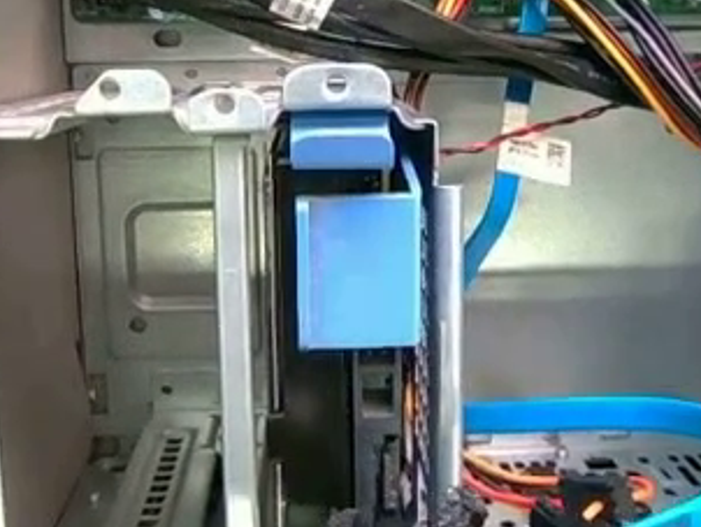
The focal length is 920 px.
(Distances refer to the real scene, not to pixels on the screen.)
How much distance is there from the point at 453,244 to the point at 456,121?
0.13 m

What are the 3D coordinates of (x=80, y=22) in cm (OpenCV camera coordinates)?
(-8.3, -7.4, 27.7)

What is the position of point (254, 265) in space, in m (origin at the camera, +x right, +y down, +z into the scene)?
(-0.017, 0.000, 0.160)

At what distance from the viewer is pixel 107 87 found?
0.479 ft

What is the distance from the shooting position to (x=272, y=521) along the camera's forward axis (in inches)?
6.73

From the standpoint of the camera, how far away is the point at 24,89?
23.5cm

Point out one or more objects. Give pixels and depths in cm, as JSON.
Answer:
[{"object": "grey sheet-metal drive cage", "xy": [149, 296], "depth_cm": 31.0}, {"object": "disk", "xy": [360, 282], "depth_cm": 15.5}]

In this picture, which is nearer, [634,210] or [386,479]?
[386,479]

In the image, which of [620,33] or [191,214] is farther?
[191,214]

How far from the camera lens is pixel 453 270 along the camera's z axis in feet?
0.54

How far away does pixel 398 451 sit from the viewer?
0.552ft

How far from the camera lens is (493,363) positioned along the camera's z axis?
0.33 meters

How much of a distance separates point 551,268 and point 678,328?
5.2 centimetres

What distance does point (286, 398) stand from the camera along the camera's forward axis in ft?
0.54

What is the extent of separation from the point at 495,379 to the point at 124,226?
0.14 meters

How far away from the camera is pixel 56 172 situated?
0.28 meters

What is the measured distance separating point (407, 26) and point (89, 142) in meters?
0.13

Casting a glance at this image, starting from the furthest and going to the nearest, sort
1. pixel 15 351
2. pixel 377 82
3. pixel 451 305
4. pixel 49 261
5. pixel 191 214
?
pixel 191 214
pixel 49 261
pixel 15 351
pixel 451 305
pixel 377 82
